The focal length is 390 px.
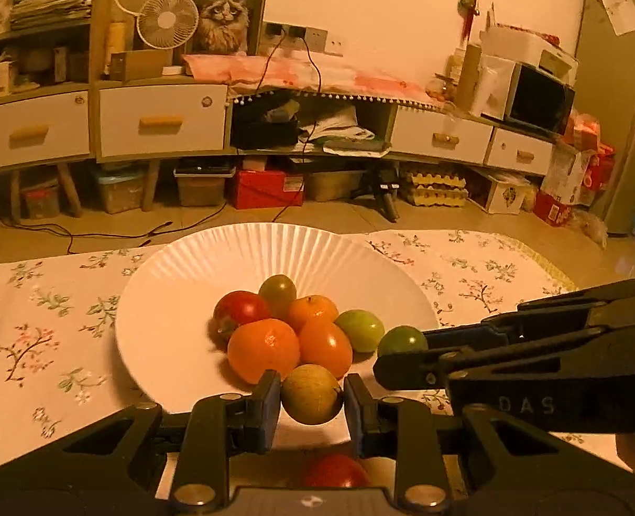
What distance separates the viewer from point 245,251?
0.32 meters

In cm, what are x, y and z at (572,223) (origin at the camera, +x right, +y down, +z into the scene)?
(131.7, -20.7, 170.2)

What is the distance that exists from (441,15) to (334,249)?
1.54 meters

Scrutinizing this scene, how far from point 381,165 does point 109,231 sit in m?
0.92

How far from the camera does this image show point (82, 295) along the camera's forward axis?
27.8 cm

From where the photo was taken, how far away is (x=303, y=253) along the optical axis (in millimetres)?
329

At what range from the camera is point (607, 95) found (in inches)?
60.42

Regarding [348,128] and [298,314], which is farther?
[348,128]

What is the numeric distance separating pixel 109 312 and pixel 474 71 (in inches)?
58.36

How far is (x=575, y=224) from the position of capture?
1.70 m

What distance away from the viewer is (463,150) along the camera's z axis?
140.6 cm

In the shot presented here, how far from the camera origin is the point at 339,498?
57mm

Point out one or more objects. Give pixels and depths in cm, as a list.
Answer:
- yellow fruit (313, 394): 13.8 cm
- red fruit (336, 470): 16.4 cm

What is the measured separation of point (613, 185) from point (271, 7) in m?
1.87

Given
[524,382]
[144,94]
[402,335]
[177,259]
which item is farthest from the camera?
[144,94]

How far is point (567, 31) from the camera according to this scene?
5.167 feet

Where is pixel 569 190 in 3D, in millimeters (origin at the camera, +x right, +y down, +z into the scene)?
(1218, -351, 1589)

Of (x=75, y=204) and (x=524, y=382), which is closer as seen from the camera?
(x=524, y=382)
